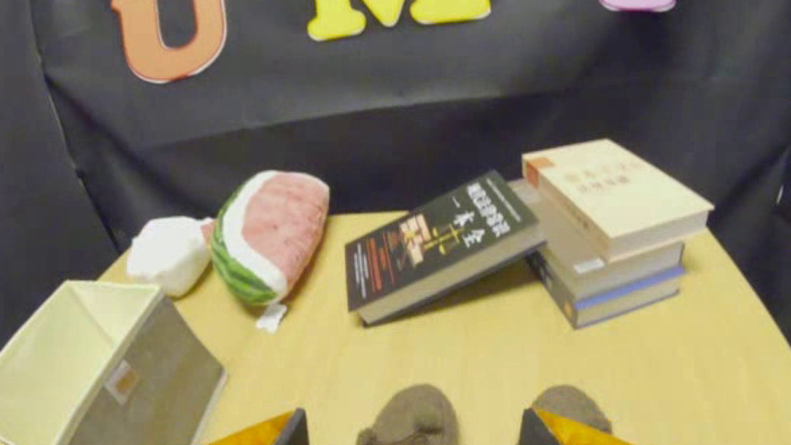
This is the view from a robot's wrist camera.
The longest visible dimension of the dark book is 26.5 centimetres.
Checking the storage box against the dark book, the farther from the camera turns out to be the dark book.
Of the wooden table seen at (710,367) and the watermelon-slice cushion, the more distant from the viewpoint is the watermelon-slice cushion.
